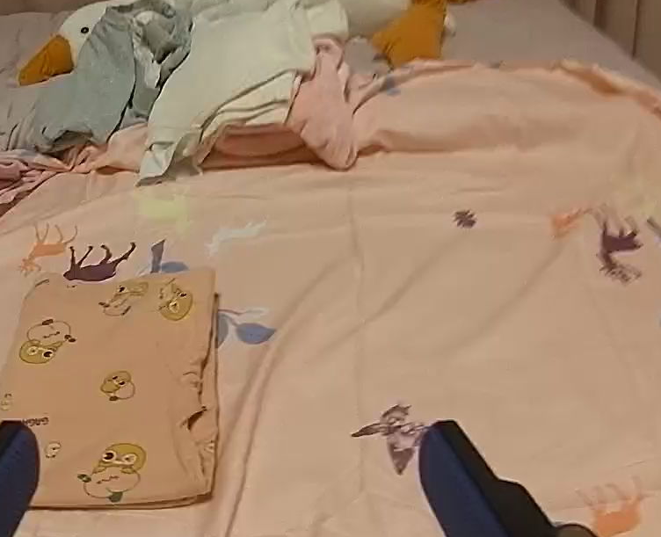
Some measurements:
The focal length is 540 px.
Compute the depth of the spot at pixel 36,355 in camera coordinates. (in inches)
15.8 in

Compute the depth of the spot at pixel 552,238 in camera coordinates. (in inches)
22.3 in

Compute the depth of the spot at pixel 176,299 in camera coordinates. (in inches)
17.8 in

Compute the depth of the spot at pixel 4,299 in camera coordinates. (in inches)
19.8 in

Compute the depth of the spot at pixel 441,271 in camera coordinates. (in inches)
20.9 in

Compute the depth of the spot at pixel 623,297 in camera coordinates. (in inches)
19.6 in

